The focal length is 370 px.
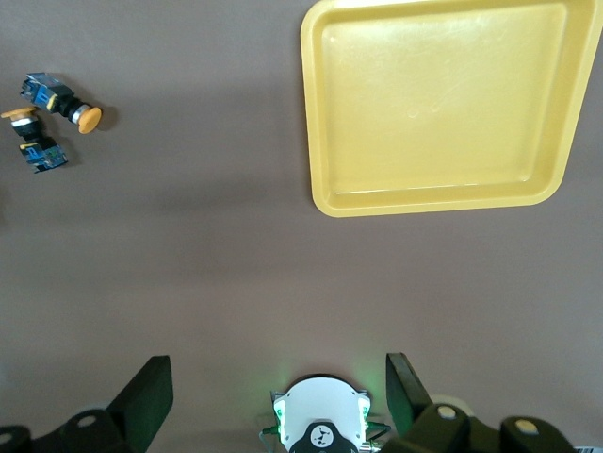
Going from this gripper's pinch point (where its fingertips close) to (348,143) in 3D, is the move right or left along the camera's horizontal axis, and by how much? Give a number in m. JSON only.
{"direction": "right", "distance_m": 0.070}

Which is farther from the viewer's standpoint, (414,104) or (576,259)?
(576,259)

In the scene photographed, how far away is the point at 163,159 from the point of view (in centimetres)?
50.1

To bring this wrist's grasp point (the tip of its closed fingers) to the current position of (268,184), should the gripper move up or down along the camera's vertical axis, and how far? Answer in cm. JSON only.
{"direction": "up", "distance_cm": 12.1}

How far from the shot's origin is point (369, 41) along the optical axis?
0.432m

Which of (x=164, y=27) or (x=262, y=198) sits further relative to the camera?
(x=262, y=198)

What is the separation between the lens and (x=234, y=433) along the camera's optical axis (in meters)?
0.774

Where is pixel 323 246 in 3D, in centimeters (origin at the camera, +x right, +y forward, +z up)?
(3.1, 56.0, -2.9)

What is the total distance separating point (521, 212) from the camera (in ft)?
1.730

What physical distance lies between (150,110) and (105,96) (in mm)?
59

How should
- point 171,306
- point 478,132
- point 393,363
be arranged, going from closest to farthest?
point 393,363 → point 478,132 → point 171,306

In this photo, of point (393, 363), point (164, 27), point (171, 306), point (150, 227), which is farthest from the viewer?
point (171, 306)

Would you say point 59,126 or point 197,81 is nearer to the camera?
point 197,81

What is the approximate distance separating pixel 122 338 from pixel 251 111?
1.552ft

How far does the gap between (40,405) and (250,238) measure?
1.994 ft

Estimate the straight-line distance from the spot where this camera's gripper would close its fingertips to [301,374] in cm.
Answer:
56.6

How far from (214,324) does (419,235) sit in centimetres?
37.5

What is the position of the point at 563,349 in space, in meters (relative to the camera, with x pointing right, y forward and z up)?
(0.467, 0.647, -0.218)

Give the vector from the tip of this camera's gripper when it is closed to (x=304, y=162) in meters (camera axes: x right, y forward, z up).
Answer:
(0.012, 0.337, 0.149)

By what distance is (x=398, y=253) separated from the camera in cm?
56.3

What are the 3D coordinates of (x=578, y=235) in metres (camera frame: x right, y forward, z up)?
(0.413, 0.542, -0.011)

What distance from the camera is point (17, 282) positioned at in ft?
1.978

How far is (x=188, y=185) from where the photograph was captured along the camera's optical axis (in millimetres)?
519

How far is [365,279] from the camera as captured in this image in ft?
1.924

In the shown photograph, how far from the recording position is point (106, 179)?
0.517 metres

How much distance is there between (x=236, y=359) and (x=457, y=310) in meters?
0.401

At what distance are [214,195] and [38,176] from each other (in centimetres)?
25.3
